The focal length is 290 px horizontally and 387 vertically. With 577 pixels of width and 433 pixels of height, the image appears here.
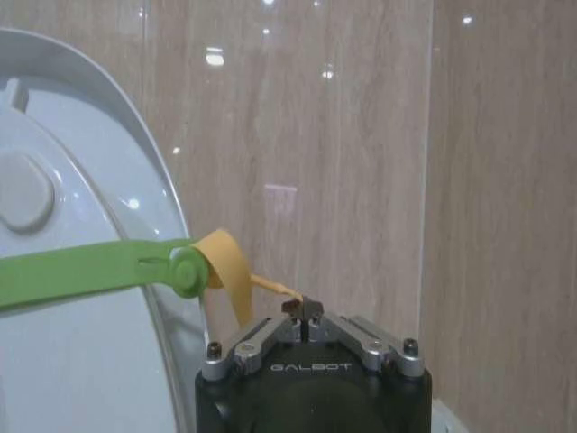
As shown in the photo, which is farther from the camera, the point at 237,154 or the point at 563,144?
the point at 237,154

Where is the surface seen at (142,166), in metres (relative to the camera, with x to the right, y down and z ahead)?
(-0.120, -0.034, 0.231)

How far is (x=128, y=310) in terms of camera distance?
0.166 metres

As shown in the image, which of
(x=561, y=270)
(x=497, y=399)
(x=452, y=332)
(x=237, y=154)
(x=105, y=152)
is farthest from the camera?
(x=237, y=154)

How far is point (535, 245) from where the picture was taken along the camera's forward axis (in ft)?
0.968

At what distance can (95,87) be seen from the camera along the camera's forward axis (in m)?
0.240

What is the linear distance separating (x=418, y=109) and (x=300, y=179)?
0.227 m

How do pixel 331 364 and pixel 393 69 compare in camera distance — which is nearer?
pixel 331 364

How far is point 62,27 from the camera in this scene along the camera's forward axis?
0.444 m

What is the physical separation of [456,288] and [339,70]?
0.316m

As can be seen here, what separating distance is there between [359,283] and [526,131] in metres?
0.279

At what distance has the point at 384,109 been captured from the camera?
19.63 inches

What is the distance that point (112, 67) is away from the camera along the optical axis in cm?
45.4

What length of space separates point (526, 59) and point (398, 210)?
234 millimetres

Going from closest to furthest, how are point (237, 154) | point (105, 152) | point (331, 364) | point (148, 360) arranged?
1. point (331, 364)
2. point (148, 360)
3. point (105, 152)
4. point (237, 154)

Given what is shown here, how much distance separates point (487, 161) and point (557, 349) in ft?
0.583

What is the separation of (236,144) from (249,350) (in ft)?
1.258

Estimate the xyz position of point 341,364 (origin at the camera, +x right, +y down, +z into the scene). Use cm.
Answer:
(2.2, 4.7, 12.8)

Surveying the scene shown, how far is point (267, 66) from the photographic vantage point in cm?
47.9

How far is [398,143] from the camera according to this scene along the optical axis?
502mm

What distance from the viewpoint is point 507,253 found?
0.331 metres

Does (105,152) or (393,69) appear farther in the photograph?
(393,69)

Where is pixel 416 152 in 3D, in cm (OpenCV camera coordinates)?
(21.6, -9.2, 50.5)
